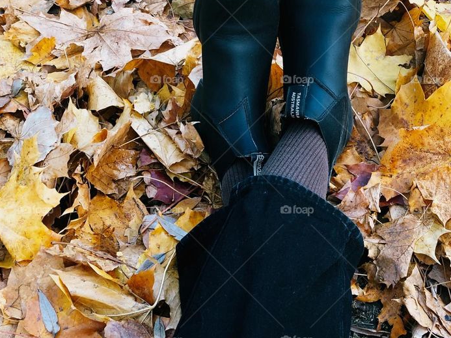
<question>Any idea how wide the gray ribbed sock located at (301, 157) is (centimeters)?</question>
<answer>Around 8.0 cm, I'd say.</answer>
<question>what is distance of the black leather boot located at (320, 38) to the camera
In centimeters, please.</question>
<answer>Close to 81.7 cm.</answer>
